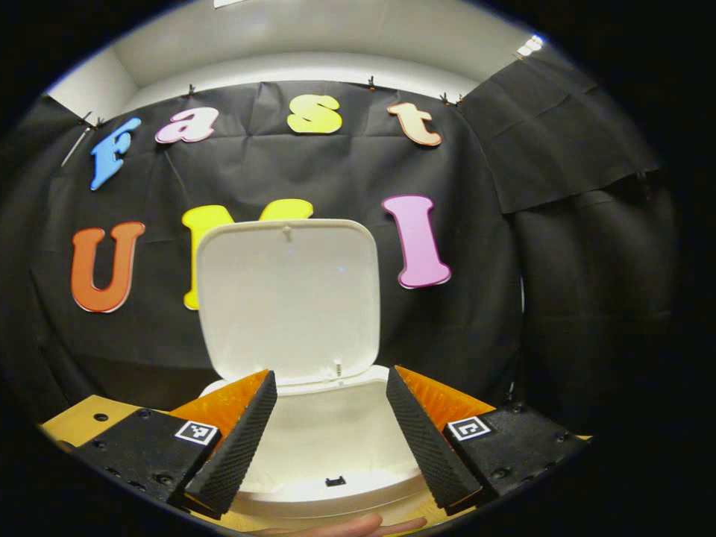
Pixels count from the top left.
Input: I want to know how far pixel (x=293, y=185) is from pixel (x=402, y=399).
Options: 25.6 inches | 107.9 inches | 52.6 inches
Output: 25.6 inches
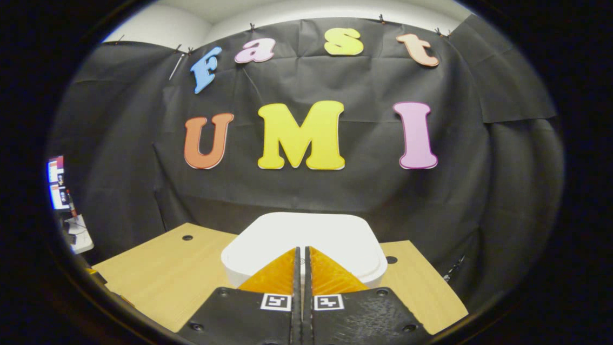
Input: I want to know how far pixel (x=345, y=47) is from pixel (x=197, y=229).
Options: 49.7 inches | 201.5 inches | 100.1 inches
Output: 49.7 inches
